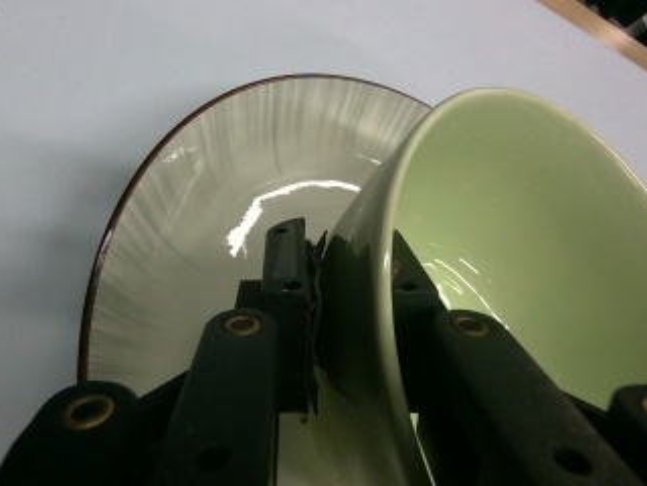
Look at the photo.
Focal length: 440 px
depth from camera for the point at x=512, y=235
~18.2 centimeters
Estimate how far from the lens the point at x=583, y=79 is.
~33.9 centimeters
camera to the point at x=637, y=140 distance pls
~34.9 centimeters
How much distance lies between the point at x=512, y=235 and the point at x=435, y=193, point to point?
~3.9 centimeters
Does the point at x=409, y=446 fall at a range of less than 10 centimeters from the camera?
Yes
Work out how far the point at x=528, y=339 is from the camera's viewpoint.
~18.6 centimeters
